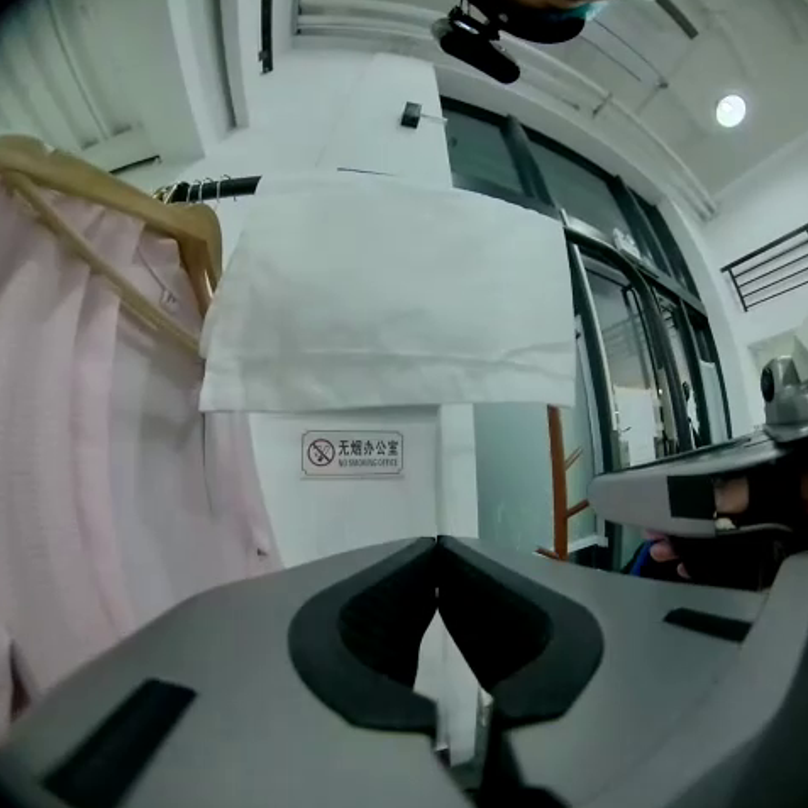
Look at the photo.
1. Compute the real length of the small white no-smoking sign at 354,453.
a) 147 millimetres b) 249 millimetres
b
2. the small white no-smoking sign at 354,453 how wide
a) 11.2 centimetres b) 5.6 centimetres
a
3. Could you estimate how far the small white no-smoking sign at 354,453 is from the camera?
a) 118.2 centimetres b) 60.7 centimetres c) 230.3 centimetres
b
